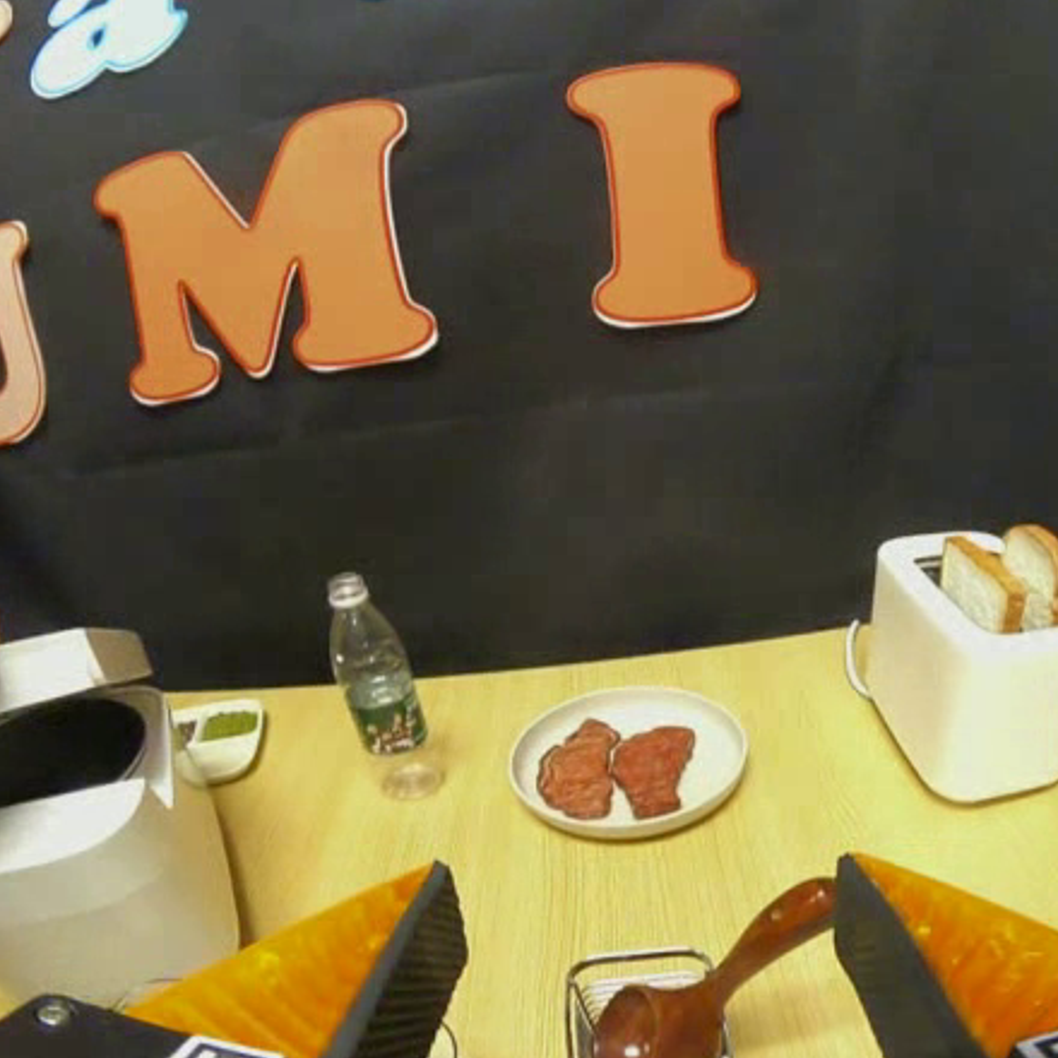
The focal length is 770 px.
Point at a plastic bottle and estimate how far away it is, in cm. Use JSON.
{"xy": [364, 645], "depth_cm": 60.1}
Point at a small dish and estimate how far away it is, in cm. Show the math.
Position in the image: (640, 705)
Opposite edges: (510, 764), (744, 764)
Apparent size = 744 − 510 = 234 px
Physical size ≈ 20.6 cm
Depth = focal length × physical size ÷ apparent size = 770 × 20.6 ÷ 234 = 67.8 cm
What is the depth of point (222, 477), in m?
0.780
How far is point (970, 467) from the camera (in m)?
0.806
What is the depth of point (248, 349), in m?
0.721
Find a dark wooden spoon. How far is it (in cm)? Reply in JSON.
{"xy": [662, 1018], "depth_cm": 30.9}
